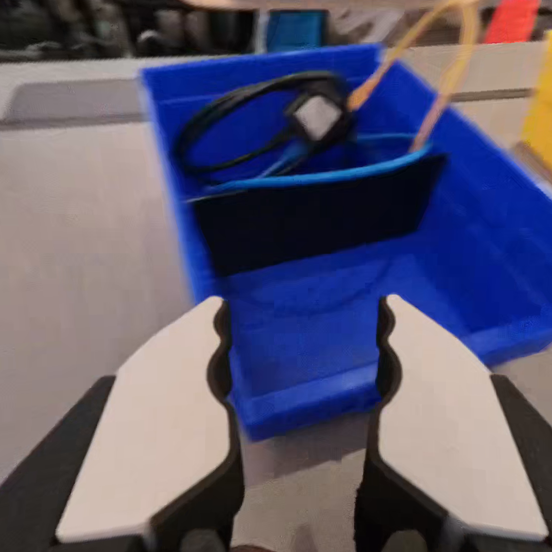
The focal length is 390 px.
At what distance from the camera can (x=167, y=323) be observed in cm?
29.7

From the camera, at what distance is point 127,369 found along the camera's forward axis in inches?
3.70

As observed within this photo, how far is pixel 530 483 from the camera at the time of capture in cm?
5.9

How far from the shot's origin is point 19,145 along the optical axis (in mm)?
471

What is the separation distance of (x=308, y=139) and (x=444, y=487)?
0.354 m

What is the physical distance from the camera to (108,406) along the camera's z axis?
0.083 metres

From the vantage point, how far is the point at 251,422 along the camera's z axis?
0.189m

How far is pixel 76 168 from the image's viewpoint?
0.439 m

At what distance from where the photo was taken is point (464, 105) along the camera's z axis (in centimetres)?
52.3

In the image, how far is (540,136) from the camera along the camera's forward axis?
423 mm

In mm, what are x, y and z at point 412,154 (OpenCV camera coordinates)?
(95, -79, 274)

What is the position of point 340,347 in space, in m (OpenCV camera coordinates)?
(0.048, 0.054, 0.275)

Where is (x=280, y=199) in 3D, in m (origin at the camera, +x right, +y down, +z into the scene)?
(0.005, -0.049, 0.284)
